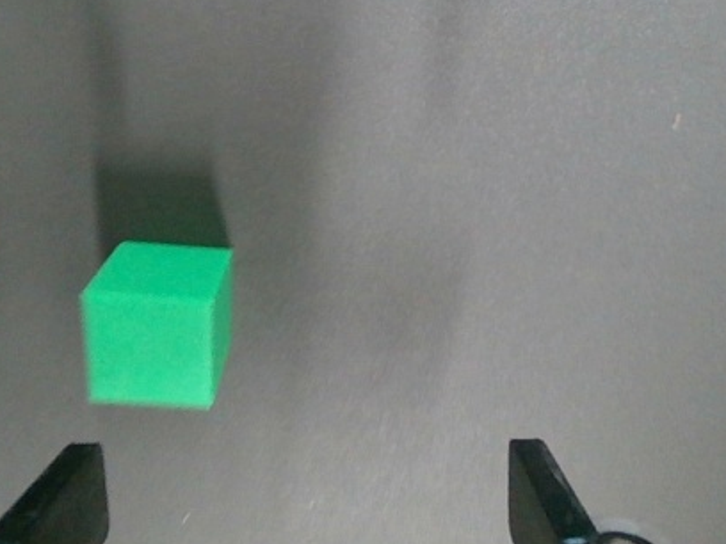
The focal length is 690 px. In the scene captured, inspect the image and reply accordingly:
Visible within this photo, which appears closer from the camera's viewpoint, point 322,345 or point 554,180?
point 554,180

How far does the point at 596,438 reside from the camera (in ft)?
0.808

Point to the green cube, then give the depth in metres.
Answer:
(155, 322), 0.185 metres

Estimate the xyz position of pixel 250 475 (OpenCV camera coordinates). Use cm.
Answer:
(-4.0, 7.2, 25.0)

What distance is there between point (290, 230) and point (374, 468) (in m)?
0.095

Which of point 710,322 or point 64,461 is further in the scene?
point 710,322

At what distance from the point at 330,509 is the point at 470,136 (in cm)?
14.6

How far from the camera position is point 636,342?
0.754 feet

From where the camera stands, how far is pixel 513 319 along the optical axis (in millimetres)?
225

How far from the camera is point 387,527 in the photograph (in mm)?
262

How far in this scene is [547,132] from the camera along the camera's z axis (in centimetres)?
19.8

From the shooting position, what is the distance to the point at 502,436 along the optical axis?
0.245 metres

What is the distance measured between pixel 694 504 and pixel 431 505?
0.097 metres

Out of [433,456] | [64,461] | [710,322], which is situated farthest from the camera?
[433,456]

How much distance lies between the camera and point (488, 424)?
24.2 cm

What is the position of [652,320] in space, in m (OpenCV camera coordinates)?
(0.094, 0.016, 0.226)

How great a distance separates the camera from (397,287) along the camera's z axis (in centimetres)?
21.9

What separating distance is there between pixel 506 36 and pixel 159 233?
0.117 meters
